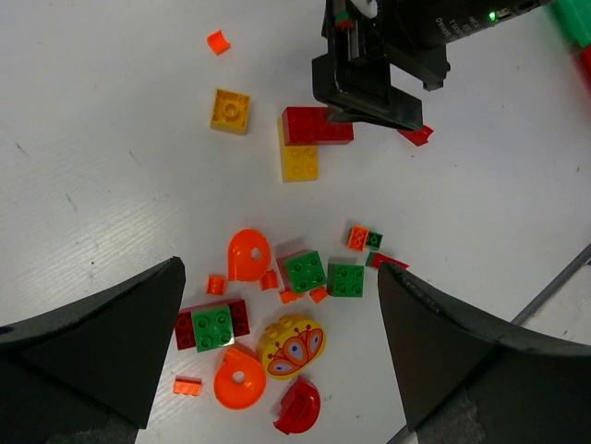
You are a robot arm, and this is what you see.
Operator: How far from the tips of my gripper is the yellow lego brick at 231,105, in meters?
Robot: Around 0.228 m to the yellow lego brick at 231,105.
Operator: How far laterally do the gripper fingers have to travel to be aligned with the red lego brick at 307,127, in meters?
Robot: From here, 0.015 m right.
Operator: How far ahead of the fingertips, along the approach axis, is the red lego brick at 307,127, in meters?
Robot: 0.198 m in the pointing direction.
